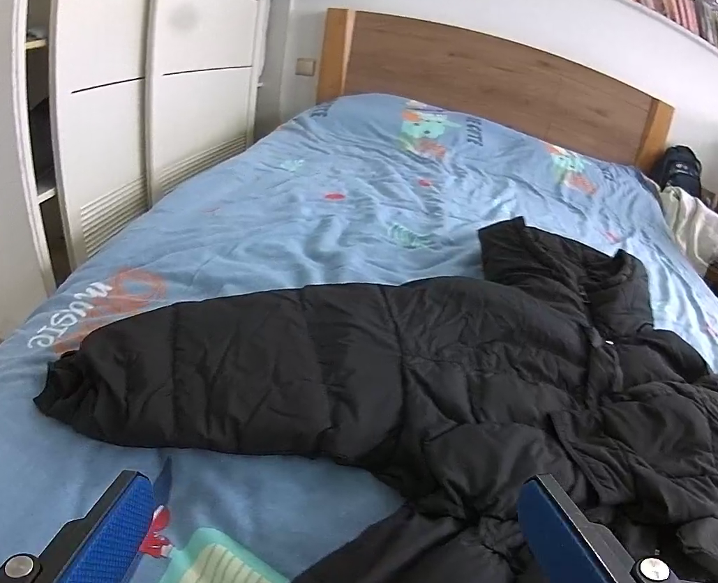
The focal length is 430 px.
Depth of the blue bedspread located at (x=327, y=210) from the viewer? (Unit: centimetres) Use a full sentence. In this image, the depth of the blue bedspread located at (x=327, y=210) is roughly 79.7 cm.
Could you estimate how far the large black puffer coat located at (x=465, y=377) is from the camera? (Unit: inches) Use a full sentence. In camera coordinates, the large black puffer coat located at (x=465, y=377) has a depth of 15.9 in.
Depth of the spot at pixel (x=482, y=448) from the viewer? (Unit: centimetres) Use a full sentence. The distance from the camera to the spot at pixel (x=482, y=448) is 30.7 cm.
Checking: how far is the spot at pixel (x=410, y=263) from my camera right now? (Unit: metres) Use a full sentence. From the lens, the spot at pixel (x=410, y=263) is about 0.656 m away.
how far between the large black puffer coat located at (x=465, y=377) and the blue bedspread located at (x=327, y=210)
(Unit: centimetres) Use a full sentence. The large black puffer coat located at (x=465, y=377) and the blue bedspread located at (x=327, y=210) sit about 48.6 cm from each other.
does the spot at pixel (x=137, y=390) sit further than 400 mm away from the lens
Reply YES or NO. NO
